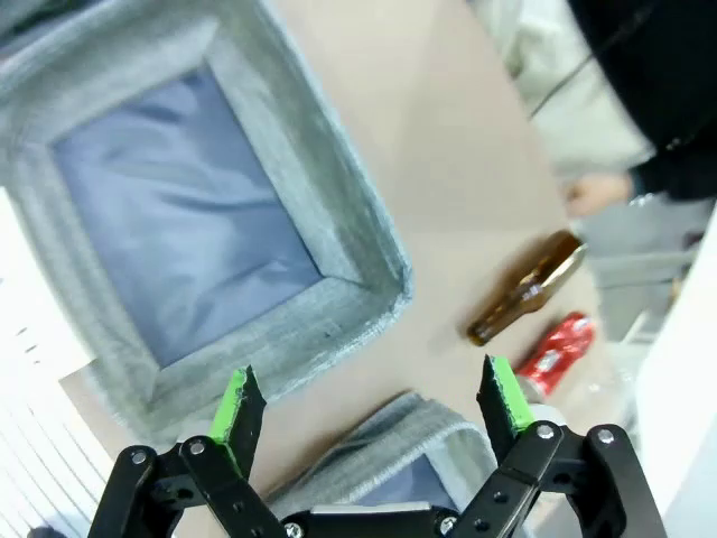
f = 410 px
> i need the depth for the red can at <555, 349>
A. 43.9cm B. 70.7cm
A.
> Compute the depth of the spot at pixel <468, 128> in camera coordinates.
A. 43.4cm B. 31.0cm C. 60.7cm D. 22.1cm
A.
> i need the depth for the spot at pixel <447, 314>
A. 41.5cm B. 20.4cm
A.
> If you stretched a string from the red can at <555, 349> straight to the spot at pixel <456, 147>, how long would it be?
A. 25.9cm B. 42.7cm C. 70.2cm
A.
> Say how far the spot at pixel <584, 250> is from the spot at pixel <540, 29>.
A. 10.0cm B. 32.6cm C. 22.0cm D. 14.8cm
B.
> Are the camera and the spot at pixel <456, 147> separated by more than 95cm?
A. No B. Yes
A.
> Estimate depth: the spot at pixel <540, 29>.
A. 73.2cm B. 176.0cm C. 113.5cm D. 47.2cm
D.
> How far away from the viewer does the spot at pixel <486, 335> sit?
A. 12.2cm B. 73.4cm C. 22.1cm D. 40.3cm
D.
